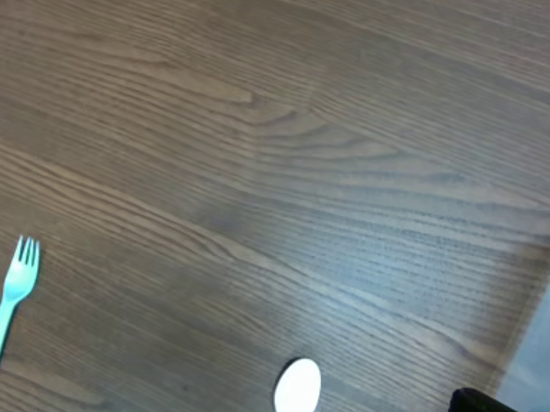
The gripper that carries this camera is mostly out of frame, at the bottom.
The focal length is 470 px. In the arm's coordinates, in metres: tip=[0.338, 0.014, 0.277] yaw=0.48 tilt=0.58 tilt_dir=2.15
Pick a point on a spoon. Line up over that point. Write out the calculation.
Spoon: pixel (298, 388)
Going straight down, the gripper lands at: (242, 323)
Offset right in the picture ≈ 0.044 m
Offset up in the picture ≈ -0.049 m
Picture right, in the arm's axes = (cos(yaw), sin(yaw)) = (cos(0.48), sin(0.48)) = (0.887, 0.462)
Picture up, in the arm's axes = (-sin(yaw), cos(yaw)) = (-0.462, 0.887)
Move = offset right · picture right + offset up · picture up = 0.044 · (0.887, 0.462) + (-0.049) · (-0.462, 0.887) = (0.062, -0.023) m
New position = tip + move = (0.338, 0.014) + (0.062, -0.023) = (0.400, -0.009) m
Length of the move = √(0.062² + (-0.023)²) = 0.066 m
Already lined up (within 0.02 m)? 0.066 ≥ 0.02, so no
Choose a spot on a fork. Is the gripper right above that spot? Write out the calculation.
Fork: pixel (25, 265)
Going straight down, the gripper lands at: (242, 323)
Offset right in the picture ≈ -0.182 m
Offset up in the picture ≈ 0.045 m
Picture right, in the arm's axes = (cos(yaw), sin(yaw)) = (cos(0.48), sin(0.48)) = (0.887, 0.462)
Picture up, in the arm's axes = (-sin(yaw), cos(yaw)) = (-0.462, 0.887)
Move = offset right · picture right + offset up · picture up = -0.182 · (0.887, 0.462) + 0.045 · (-0.462, 0.887) = (-0.182, -0.044) m
New position = tip + move = (0.338, 0.014) + (-0.182, -0.044) = (0.156, -0.030) m
Length of the move = √((-0.182)² + (-0.044)²) = 0.187 m
Lined up (within 0.02 m)? 0.187 ≥ 0.02, so no
